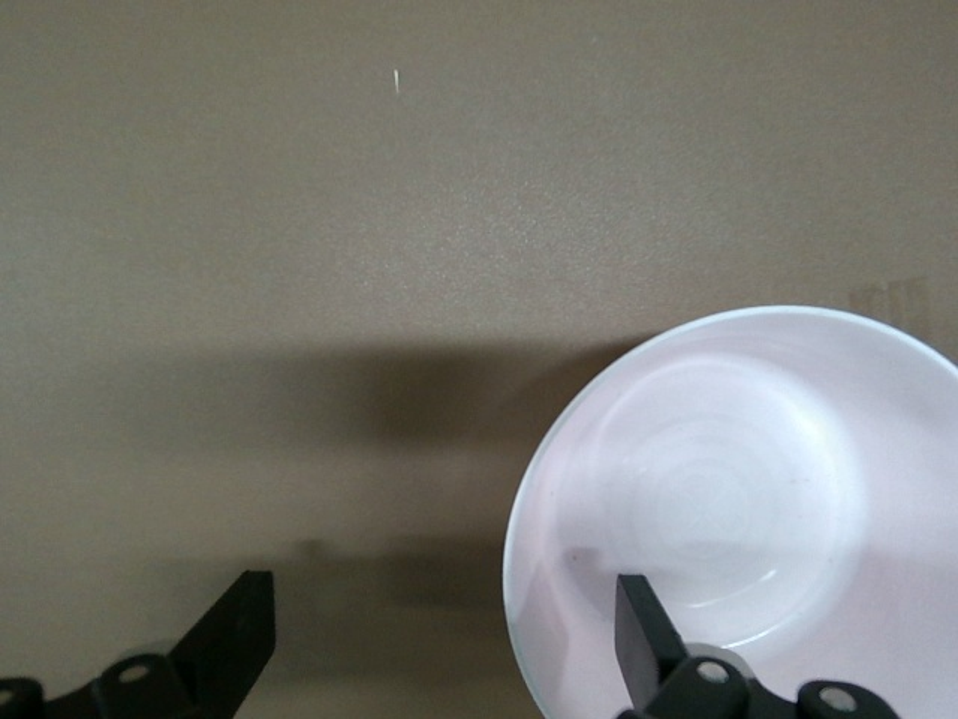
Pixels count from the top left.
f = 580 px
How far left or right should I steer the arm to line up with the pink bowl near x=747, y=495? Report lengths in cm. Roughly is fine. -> Right by 9 cm.
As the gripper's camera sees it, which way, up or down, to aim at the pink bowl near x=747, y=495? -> Up.
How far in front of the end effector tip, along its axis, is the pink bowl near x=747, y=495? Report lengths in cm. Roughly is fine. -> 1 cm.
